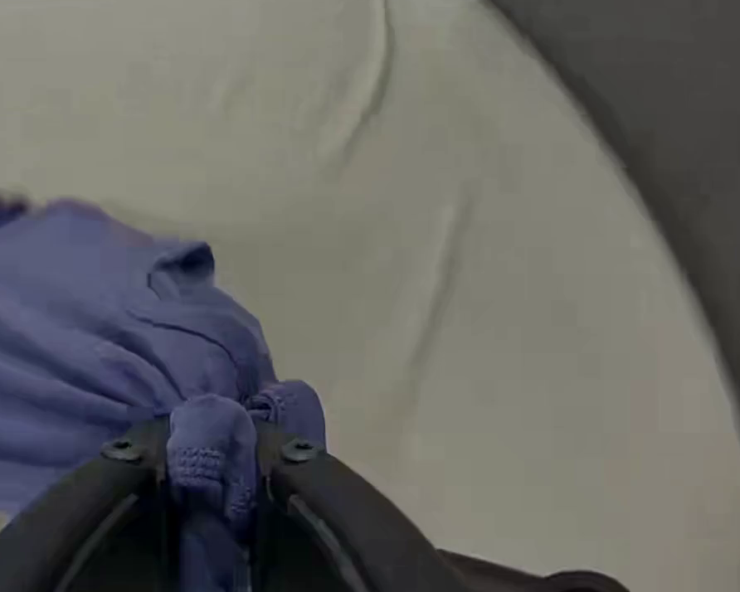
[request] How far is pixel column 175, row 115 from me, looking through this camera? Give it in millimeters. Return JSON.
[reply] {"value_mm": 501}
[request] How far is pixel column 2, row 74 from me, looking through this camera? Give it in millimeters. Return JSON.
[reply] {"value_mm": 465}
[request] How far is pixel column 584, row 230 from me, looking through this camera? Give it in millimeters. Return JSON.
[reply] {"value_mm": 578}
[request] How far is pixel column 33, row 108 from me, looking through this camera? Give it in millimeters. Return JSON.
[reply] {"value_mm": 447}
